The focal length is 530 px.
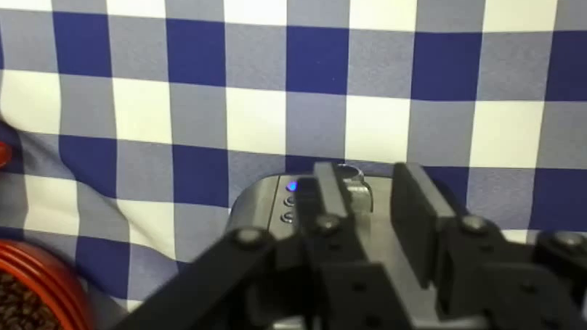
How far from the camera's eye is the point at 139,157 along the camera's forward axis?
0.375 meters

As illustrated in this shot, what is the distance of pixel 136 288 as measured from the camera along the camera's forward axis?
1.335 feet

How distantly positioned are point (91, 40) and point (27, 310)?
203mm

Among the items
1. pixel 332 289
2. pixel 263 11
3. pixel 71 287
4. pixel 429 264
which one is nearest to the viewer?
pixel 332 289

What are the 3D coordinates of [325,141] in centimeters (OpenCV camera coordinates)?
(2.1, -1.6, 35.8)

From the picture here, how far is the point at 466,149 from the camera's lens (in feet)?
1.145

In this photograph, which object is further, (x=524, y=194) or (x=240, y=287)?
(x=524, y=194)

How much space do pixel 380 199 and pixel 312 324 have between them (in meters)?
0.192

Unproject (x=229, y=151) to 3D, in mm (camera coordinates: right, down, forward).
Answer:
(-44, -9, 367)

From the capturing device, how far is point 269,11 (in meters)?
0.336

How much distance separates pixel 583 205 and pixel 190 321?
328 millimetres

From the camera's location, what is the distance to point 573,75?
0.328 m

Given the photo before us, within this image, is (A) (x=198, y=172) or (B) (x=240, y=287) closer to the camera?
(B) (x=240, y=287)

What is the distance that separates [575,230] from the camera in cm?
35.7

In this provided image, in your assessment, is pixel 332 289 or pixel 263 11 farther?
pixel 263 11

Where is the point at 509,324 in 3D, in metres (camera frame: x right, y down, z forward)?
(0.036, 0.026, 0.092)

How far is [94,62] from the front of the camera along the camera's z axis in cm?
35.8

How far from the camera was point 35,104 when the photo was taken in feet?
1.217

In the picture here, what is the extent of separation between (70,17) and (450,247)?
12.47 inches

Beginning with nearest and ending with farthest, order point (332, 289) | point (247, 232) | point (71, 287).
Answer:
point (332, 289) < point (247, 232) < point (71, 287)

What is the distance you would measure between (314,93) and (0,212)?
25.8 centimetres

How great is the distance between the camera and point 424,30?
32.9 centimetres

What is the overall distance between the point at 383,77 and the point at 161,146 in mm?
159
